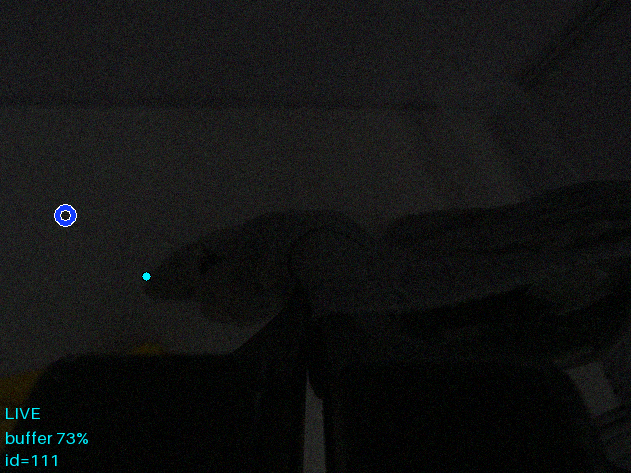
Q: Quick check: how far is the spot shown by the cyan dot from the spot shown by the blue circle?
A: 14.8 cm
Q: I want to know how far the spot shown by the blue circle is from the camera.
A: 56.5 cm
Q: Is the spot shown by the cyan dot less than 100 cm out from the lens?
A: Yes
